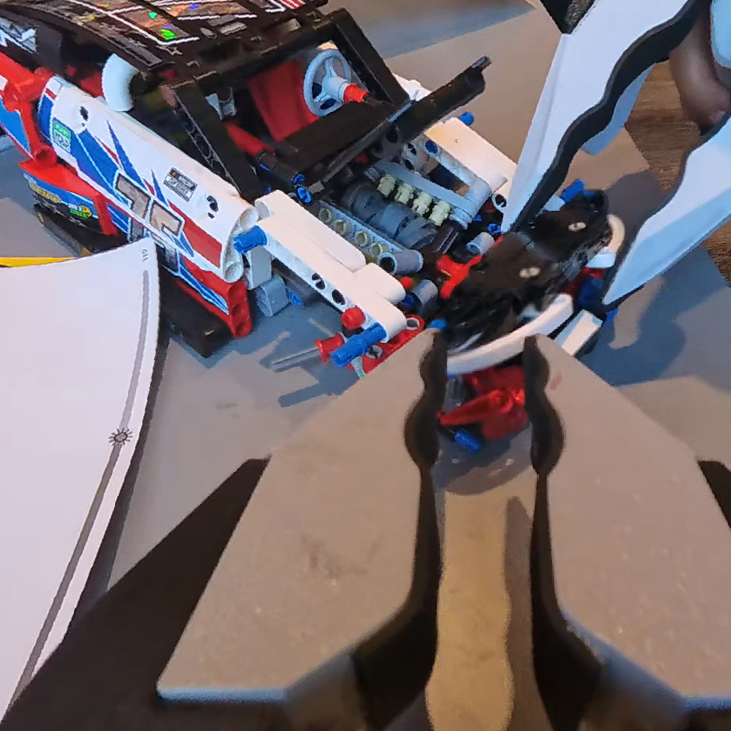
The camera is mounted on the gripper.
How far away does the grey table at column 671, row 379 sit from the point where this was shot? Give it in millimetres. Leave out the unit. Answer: 211
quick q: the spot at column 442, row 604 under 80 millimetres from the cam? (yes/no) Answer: No.
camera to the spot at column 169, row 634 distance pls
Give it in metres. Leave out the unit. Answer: 0.074
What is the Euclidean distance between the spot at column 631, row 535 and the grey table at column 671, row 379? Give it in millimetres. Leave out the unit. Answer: 158
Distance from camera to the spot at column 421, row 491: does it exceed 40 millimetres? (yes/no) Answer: Yes.
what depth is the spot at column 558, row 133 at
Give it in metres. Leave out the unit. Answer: 0.191
